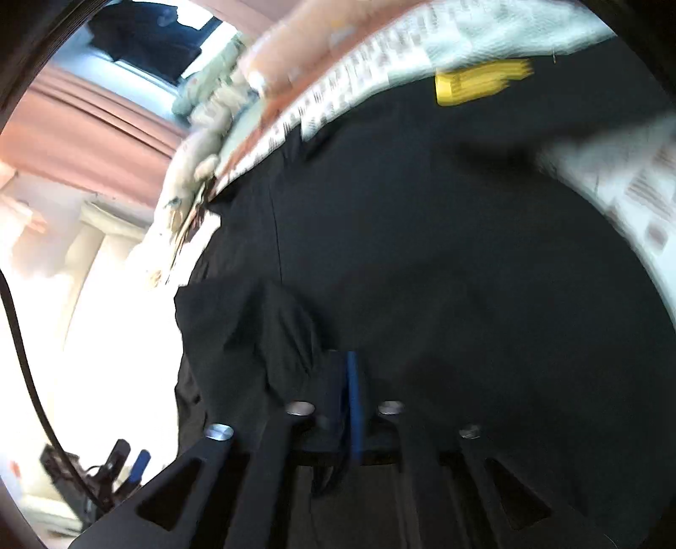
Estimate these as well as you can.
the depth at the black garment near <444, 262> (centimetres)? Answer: 14.9
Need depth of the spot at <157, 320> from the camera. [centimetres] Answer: 69.6
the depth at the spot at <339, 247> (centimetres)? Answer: 21.8
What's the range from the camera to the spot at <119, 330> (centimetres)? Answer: 90.8
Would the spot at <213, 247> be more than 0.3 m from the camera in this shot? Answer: yes
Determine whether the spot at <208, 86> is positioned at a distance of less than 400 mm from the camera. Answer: no
